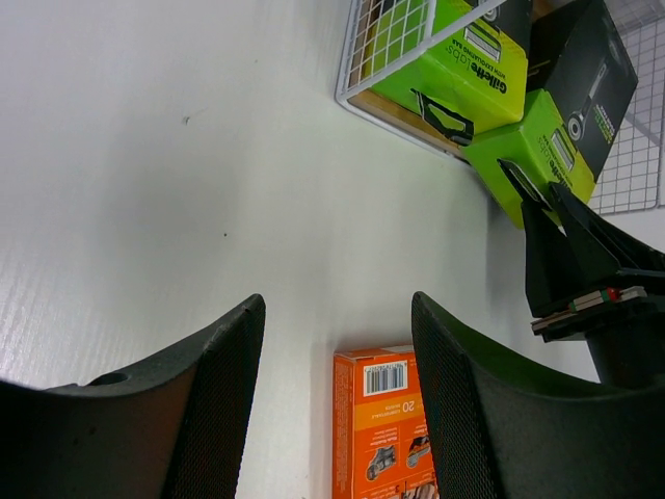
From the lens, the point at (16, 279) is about 17.3 centimetres away.
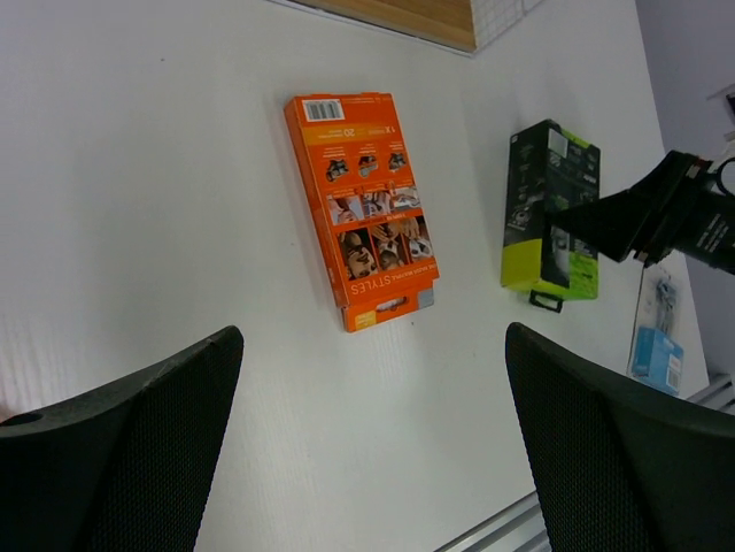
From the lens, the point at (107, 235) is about 29.9 centimetres away.
